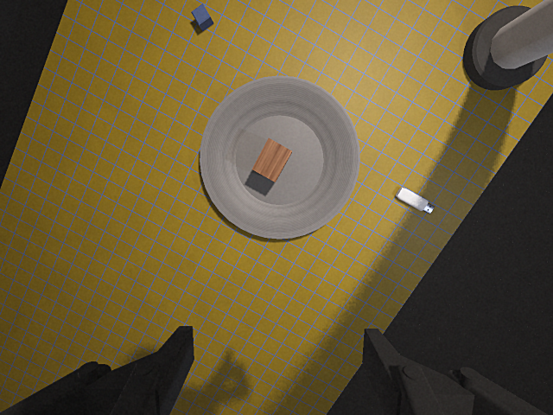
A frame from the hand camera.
The cube at (202, 17) is at a depth of 32.6 centimetres.
The actual distance between the spot at (12, 386) and the cube at (202, 17) is close to 66.6 centimetres.
A straight line from the USB stick at (414, 200) to the plate at (307, 170) would be 15.1 centimetres long.
